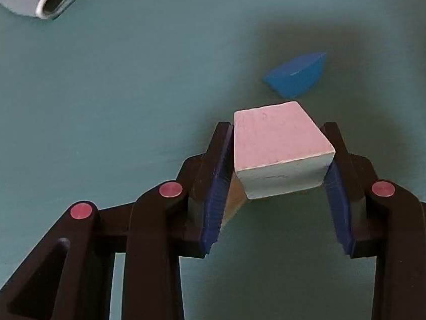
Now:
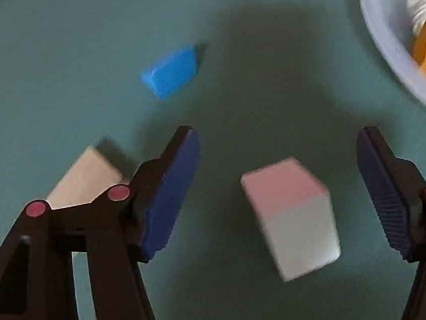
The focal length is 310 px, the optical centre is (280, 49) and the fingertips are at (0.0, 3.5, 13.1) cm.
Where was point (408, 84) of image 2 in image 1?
out of view
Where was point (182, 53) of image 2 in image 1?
[316, 57]
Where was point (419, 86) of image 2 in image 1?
out of view
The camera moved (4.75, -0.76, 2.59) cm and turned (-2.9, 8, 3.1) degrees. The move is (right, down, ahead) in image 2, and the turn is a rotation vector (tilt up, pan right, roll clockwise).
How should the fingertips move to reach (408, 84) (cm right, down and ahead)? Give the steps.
In image 1: out of view, so can't triangulate
Estimated depth ≈ 15.8 cm
Right of the camera ≈ 7.0 cm
Down from the camera ≈ 1.9 cm
From the fingertips = (right, down, depth) − fingertips = (7.0, 1.9, 15.8) − (0.0, 3.5, 13.1) = (7.0, -1.6, 2.7) cm
Between the fingers? no
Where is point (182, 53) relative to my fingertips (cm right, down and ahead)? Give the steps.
In image 1: (316, 57)
Lens distortion: small
Without the rotation = (316, 57) rotated by (2.9, -8, -3.1) degrees = (273, 41)
Disparity in x = 273 − 182 = 91 px
Pixels from centre = 273 − 280 = -7 px
Depth = (focal length × move right − pixels from centre × move ahead) ÷ disparity = (310 × 4.75 − (-7) × 2.59) ÷ 91 = (1472.5 − (-18.13)) ÷ 91 = 1490.63 ÷ 91 = 16.4 cm
Right of the camera ≈ -5.4 cm
Down from the camera ≈ 0.2 cm
From the fingertips = (right, down, depth) − fingertips = (-5.4, 0.2, 16.4) − (0.0, 3.5, 13.1) = (-5.4, -3.3, 3.3) cm
Between the fingers? no
